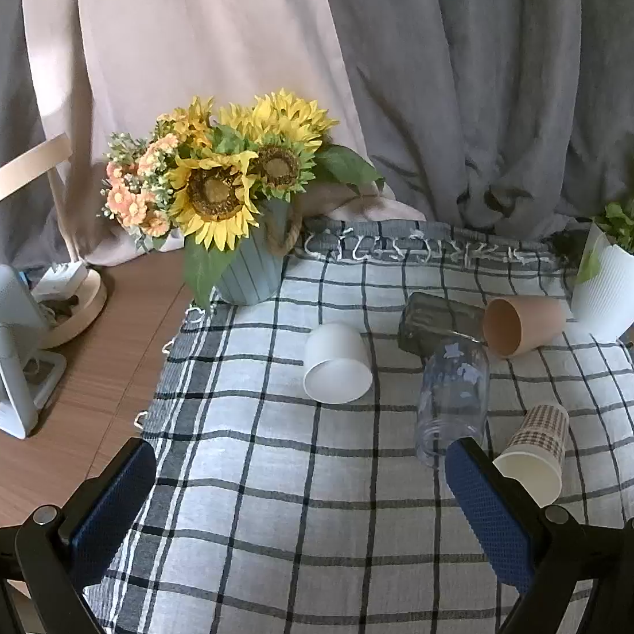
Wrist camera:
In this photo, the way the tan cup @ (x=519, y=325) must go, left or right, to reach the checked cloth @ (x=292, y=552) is left.
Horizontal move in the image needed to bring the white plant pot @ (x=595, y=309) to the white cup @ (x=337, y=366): left.
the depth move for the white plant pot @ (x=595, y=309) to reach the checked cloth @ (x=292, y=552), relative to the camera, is closer
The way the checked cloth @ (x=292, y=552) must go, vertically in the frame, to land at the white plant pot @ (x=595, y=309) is up.
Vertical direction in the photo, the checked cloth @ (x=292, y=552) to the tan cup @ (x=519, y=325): up.
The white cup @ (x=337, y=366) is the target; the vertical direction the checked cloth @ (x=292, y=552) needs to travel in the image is up.
